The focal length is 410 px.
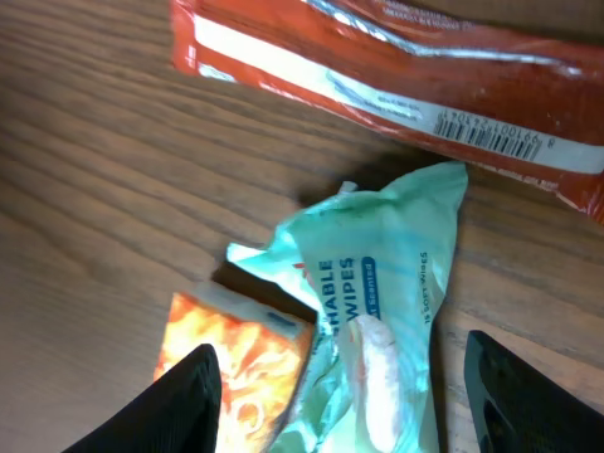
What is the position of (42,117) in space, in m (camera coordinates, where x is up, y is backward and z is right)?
(0.050, -0.195, -0.119)

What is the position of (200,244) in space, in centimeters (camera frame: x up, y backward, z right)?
(-0.8, -17.6, -4.2)

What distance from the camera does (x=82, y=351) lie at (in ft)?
0.66

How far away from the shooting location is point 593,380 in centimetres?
13.3

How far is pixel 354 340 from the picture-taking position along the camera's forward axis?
11.7cm

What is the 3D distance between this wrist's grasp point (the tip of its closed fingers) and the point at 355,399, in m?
0.03

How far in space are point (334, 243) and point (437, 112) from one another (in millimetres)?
51

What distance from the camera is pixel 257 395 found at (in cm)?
14.0

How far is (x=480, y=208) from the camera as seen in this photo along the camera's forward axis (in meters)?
0.14

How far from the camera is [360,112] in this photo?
13.0 centimetres

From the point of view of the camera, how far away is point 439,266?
12.8cm

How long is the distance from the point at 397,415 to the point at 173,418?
68 mm

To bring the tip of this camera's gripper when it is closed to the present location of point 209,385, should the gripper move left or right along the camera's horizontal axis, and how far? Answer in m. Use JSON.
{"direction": "left", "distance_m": 0.027}

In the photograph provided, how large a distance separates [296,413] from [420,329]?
5.4cm

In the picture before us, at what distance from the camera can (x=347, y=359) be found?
0.383ft

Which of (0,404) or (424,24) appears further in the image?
(0,404)

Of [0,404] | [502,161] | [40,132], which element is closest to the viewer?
[502,161]

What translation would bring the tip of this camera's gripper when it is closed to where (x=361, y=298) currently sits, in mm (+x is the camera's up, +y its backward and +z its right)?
(13, -25, 11)

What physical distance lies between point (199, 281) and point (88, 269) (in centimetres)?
5.8

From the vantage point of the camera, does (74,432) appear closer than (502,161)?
No

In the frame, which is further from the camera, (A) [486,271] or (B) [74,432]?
(B) [74,432]

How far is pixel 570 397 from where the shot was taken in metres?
0.06

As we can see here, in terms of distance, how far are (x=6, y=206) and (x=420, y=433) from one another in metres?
0.21

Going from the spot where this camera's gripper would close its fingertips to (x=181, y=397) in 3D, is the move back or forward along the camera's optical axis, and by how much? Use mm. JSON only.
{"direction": "back", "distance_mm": 18}

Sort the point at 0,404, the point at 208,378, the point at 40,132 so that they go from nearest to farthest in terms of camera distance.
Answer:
the point at 208,378 < the point at 40,132 < the point at 0,404

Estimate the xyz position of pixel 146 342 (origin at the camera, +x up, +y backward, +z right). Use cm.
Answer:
(-5.3, -19.0, -7.0)
